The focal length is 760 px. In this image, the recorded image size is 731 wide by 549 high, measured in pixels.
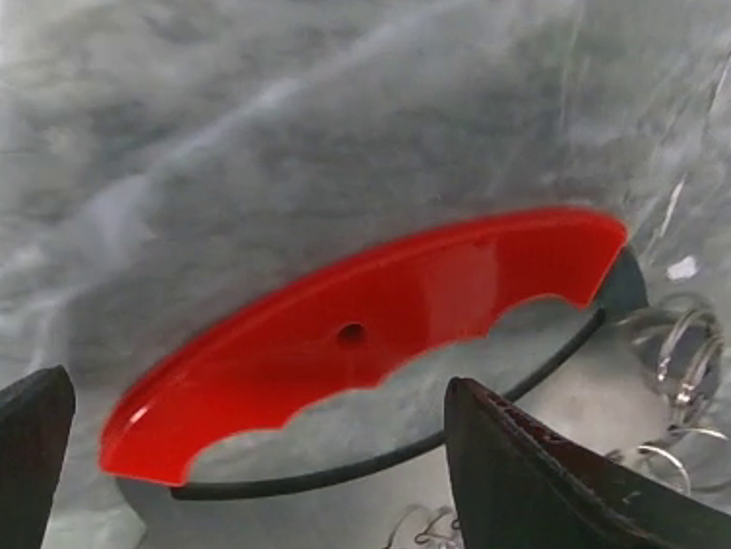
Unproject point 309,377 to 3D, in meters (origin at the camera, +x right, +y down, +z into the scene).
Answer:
(-0.012, 0.022, 0.159)

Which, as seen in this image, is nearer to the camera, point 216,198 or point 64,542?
point 216,198

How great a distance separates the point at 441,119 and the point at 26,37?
0.074 metres

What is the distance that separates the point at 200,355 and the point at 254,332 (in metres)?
0.012

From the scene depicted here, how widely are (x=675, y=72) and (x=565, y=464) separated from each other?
86 mm

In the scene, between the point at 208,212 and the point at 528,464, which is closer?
the point at 528,464

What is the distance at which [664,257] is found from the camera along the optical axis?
171 mm

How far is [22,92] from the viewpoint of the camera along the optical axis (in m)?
0.123

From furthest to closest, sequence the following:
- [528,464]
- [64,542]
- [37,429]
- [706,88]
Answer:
[64,542], [706,88], [37,429], [528,464]

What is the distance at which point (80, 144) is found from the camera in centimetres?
13.0

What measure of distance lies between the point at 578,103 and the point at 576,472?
0.078 metres

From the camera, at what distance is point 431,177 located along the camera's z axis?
0.149 metres

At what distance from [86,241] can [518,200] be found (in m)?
0.085

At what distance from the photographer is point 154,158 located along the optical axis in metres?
0.134

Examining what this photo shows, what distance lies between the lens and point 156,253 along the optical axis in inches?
5.64

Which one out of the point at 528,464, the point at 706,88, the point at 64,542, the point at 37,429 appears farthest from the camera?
the point at 64,542

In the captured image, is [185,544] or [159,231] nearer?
[159,231]

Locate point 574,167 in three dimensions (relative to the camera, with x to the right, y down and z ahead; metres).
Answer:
(0.041, -0.021, 0.155)

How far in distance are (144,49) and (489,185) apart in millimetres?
70

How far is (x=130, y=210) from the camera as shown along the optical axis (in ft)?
0.452

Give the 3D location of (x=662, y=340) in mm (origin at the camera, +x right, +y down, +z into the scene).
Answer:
(68, 15, 183)

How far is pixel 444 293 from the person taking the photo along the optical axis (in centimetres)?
15.7

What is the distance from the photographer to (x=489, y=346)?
173 millimetres
